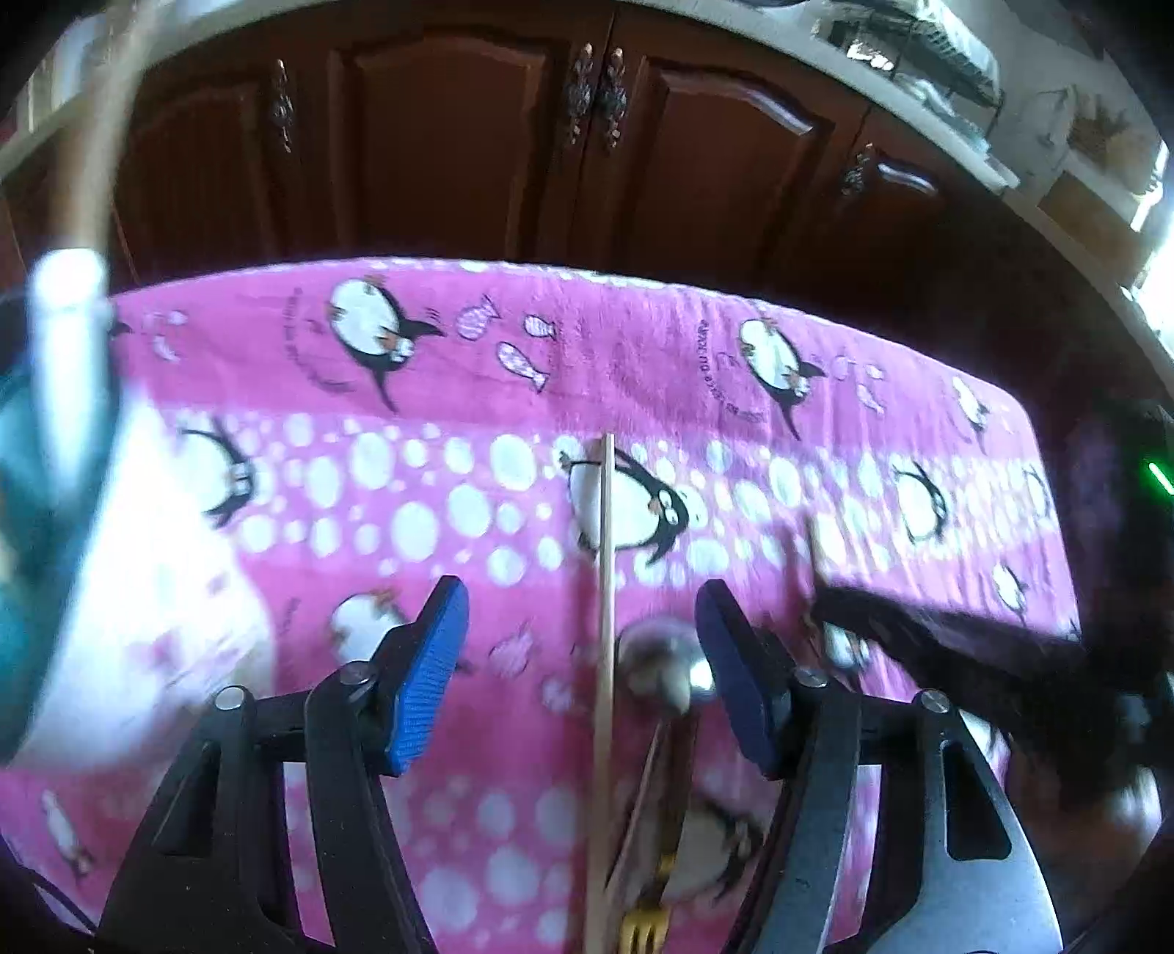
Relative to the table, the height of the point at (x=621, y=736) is 0.0 inches.
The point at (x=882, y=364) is 1.7 inches above the table.
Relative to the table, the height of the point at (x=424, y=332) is 1.4 inches.
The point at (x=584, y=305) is 1.7 inches above the table.
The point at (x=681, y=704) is 0.0 inches above the table.
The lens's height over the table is 6.4 inches.
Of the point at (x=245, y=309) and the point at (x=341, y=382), the point at (x=341, y=382) is lower.
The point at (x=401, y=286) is 1.8 inches above the table.
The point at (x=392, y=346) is 1.2 inches above the table.
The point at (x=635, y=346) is 1.3 inches above the table.
